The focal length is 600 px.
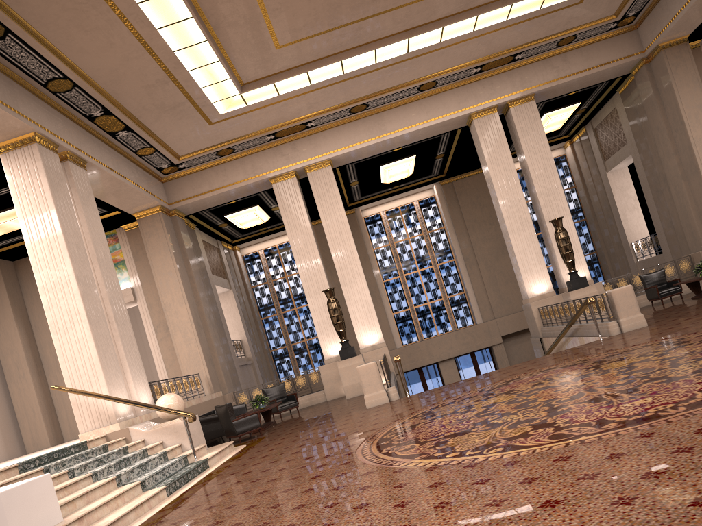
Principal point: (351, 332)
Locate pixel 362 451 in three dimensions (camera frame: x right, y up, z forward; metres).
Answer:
(0.14, -1.35, 6.86)

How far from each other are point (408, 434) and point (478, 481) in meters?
2.88

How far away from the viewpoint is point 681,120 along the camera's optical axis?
15.5 metres

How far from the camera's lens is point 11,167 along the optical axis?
10.6 metres

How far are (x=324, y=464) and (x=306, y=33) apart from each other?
916 cm

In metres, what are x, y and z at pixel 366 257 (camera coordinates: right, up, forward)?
(0.60, 2.90, 23.34)

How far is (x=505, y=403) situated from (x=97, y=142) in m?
10.6

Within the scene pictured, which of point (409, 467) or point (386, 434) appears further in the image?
point (386, 434)

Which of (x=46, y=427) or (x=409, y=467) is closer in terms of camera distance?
(x=409, y=467)

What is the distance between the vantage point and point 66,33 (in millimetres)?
9692

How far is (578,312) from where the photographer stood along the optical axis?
38.3ft

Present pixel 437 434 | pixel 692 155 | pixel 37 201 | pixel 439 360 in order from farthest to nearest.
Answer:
pixel 439 360
pixel 692 155
pixel 37 201
pixel 437 434

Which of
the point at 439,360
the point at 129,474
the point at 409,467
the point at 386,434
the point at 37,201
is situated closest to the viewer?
the point at 409,467

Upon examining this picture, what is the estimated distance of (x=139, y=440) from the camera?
10.1 meters

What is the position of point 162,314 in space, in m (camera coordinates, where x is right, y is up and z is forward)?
(-5.30, 0.51, 16.95)

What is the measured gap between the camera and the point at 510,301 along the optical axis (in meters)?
22.9

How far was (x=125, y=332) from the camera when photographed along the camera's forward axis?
11759 millimetres

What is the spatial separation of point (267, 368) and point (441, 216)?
9038mm

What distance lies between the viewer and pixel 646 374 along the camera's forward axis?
6326 millimetres

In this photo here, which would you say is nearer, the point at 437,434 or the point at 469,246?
the point at 437,434

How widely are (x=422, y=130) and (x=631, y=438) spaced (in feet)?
45.8

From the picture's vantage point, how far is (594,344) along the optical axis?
416 inches

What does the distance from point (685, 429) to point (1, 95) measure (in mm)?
10566
